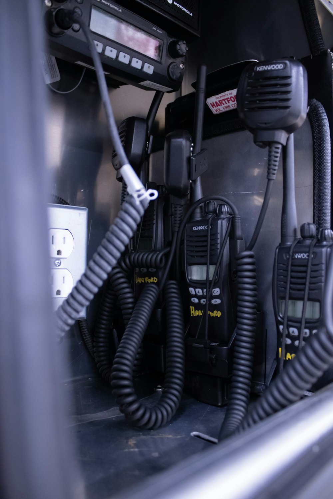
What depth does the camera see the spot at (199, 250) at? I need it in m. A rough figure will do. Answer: 0.57 metres
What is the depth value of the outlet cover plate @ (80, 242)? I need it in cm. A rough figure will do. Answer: 54 centimetres
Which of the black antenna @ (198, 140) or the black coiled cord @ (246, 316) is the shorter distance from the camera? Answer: the black coiled cord
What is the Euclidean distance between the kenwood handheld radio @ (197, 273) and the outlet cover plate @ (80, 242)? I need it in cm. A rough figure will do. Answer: 12 centimetres
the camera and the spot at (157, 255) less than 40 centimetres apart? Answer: no
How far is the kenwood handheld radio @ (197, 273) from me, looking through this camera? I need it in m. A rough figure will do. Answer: 0.57 metres
